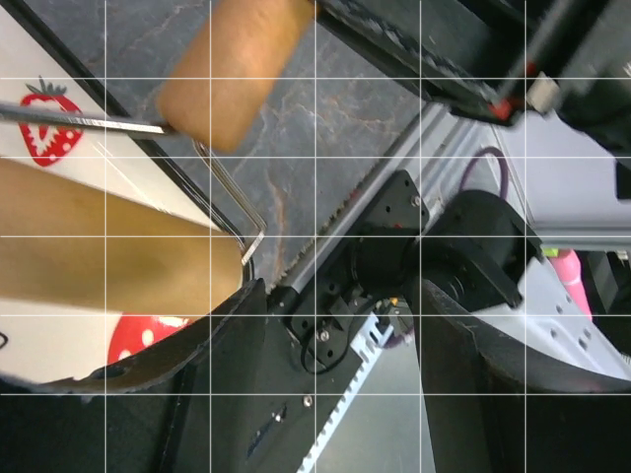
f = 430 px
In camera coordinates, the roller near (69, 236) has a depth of 13 centimeters.
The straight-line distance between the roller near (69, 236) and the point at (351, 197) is 28 centimeters.
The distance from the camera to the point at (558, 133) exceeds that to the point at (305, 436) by 17 centimeters.
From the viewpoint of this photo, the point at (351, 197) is 39 centimeters away.
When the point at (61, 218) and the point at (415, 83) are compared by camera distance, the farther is the point at (415, 83).
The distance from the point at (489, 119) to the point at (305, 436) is 30 centimeters.
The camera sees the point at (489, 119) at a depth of 15 centimeters.
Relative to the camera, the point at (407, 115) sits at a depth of 45 centimeters.
